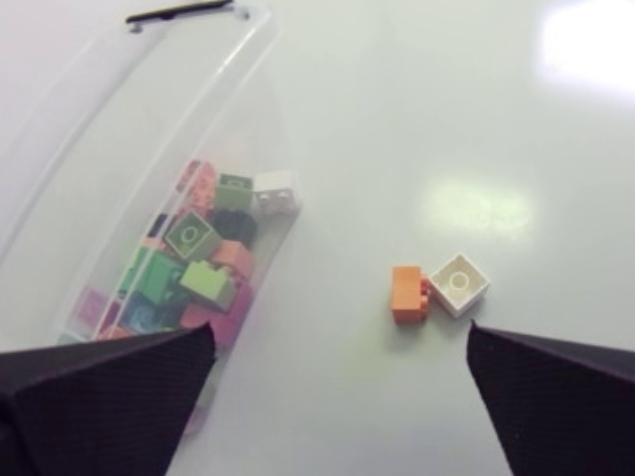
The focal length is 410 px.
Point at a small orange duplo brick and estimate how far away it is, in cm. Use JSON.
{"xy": [410, 281], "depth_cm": 26.8}
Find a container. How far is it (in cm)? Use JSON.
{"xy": [118, 237], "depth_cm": 15.0}
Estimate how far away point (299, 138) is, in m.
0.398
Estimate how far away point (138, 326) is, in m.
0.183
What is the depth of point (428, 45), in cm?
44.1
